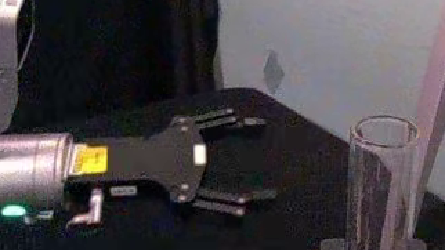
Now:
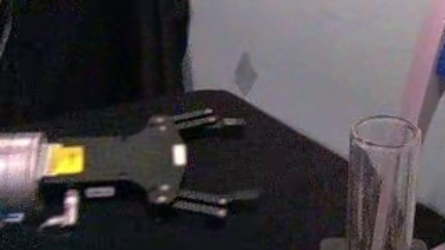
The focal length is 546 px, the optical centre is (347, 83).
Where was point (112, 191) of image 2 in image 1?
[135, 190]
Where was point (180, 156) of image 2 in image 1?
[200, 156]
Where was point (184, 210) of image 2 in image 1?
[203, 209]
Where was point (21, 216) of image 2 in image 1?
[51, 213]
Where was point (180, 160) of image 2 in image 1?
[200, 160]
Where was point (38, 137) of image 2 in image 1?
[64, 138]
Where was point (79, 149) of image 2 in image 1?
[103, 150]
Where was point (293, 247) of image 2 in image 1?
[313, 245]
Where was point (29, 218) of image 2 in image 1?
[57, 216]
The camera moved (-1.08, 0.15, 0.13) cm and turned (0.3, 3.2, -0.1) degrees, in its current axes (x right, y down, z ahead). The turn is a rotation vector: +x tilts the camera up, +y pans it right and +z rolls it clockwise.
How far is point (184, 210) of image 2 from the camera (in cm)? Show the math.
Match in image 1: (203, 209)
Lens distortion: small
With the camera's turn undone = (203, 209) rotated by (-0.3, -3.2, 0.1) degrees = (169, 214)
Parallax in x = 169 - 184 = -15 px
Pixels from centre = 169 - 347 = -178 px
Depth = (focal length * move right - pixels from centre * move ahead) / parallax = (546 * (-1.08) - (-178) * 0.13) / (-15) = (-589.68 - (-23.14)) / (-15) = -566.54 / (-15) = 37.8 cm
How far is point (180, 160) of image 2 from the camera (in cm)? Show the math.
Match in image 1: (200, 160)
Lens distortion: small
With the camera's turn undone = (200, 160) rotated by (-0.3, -3.2, 0.1) degrees = (166, 164)
Parallax in x = 166 - 180 = -14 px
Pixels from centre = 166 - 347 = -181 px
Depth = (focal length * move right - pixels from centre * move ahead) / parallax = (546 * (-1.08) - (-181) * 0.13) / (-14) = (-589.68 - (-23.53)) / (-14) = -566.15 / (-14) = 40.4 cm
